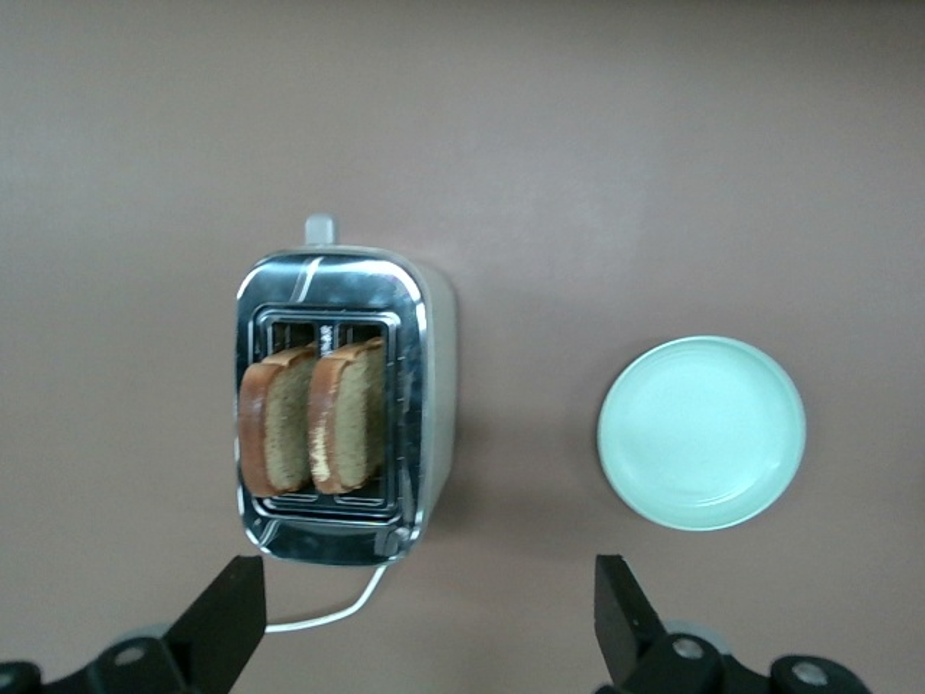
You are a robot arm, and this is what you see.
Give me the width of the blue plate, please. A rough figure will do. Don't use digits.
twenty centimetres
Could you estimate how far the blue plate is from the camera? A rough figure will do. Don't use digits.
fifty-seven centimetres
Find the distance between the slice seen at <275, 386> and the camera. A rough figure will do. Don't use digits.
forty centimetres
